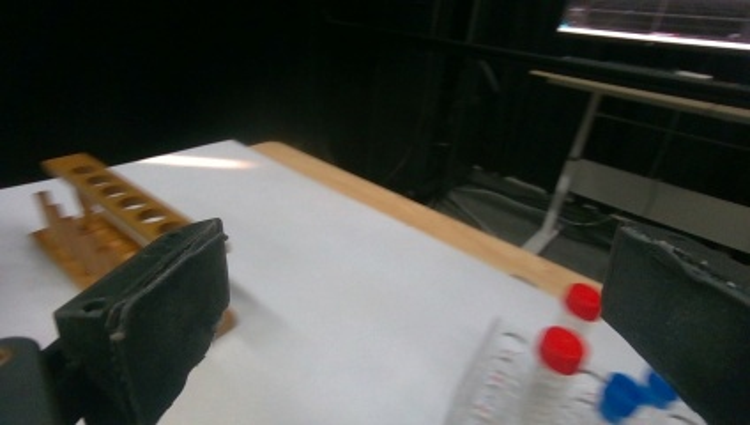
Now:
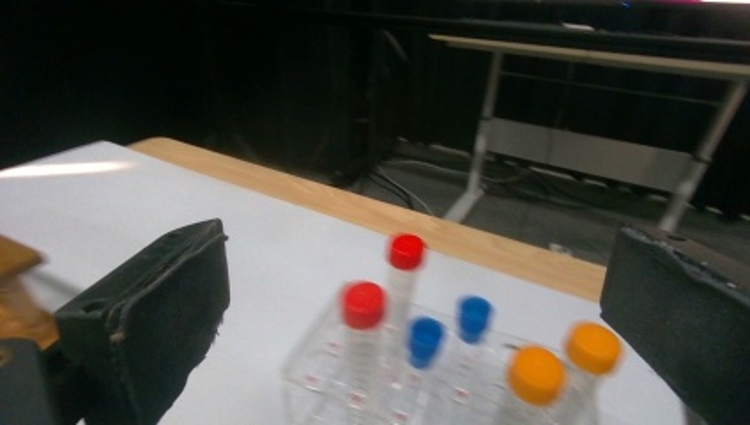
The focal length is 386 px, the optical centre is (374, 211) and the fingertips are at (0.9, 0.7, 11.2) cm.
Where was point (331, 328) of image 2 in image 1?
[490, 360]
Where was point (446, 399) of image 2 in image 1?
out of view
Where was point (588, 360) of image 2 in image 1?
out of view
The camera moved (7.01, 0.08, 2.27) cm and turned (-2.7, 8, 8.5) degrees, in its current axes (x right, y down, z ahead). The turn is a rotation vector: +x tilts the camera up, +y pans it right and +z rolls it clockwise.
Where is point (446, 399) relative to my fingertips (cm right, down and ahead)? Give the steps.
Match in image 1: out of view, so can't triangulate
Estimated depth ≈ 19.1 cm
Right of the camera = (x − centre x) × depth / focal length = (446 − 374) × 19.1 / 386 = 3.6 cm
Down from the camera = (y − centre y) × depth / focal length = (399 − 211) × 19.1 / 386 = 9.3 cm
From the fingertips = (right, down, depth) − fingertips = (3.6, 9.3, 19.1) − (0.9, 0.7, 11.2) = (2.7, 8.6, 7.9) cm
Between the fingers? no
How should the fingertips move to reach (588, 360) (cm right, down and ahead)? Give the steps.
Match in image 1: out of view, so can't triangulate
Estimated depth ≈ 15.9 cm
Right of the camera = (x − centre x) × depth / focal length = (588 − 374) × 15.9 / 386 = 8.8 cm
Down from the camera = (y − centre y) × depth / focal length = (360 − 211) × 15.9 / 386 = 6.1 cm
From the fingertips = (right, down, depth) − fingertips = (8.8, 6.1, 15.9) − (0.9, 0.7, 11.2) = (7.9, 5.4, 4.7) cm
Between the fingers? no
